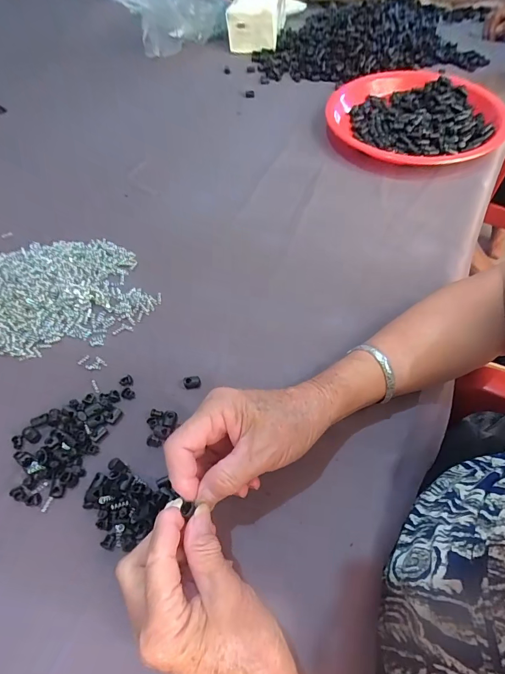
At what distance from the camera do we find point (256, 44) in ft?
2.664

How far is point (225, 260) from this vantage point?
17.95 inches

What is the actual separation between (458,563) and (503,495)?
6.2 cm

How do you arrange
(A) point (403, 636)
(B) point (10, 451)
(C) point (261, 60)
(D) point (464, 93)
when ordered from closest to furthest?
(A) point (403, 636), (B) point (10, 451), (D) point (464, 93), (C) point (261, 60)

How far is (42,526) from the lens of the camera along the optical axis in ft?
0.960

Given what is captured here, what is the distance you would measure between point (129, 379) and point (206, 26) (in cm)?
80.3

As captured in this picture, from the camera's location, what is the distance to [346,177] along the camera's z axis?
0.551 meters

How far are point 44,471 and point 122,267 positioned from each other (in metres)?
0.247

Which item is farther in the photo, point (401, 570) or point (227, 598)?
point (401, 570)

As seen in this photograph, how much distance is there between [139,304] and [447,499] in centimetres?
36.1

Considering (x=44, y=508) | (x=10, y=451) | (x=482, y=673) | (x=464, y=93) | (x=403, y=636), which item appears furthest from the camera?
(x=464, y=93)

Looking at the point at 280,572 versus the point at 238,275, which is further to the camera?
the point at 238,275

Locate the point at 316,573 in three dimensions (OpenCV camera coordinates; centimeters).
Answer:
(4.7, 17.7, 24.7)

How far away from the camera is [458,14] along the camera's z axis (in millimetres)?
947

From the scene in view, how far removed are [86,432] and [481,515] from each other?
33.5 centimetres

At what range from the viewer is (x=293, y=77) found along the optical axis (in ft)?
2.495

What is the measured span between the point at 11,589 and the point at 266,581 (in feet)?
0.620

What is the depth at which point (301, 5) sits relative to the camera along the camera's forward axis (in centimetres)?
92.6

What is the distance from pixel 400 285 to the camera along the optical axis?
42.1 cm

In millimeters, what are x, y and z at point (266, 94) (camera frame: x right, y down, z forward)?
(32, -401, 718)

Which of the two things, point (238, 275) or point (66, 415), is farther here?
point (238, 275)

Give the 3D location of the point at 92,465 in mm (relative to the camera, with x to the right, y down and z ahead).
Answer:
(-137, 114, 322)

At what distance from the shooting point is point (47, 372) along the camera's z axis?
39.0 cm
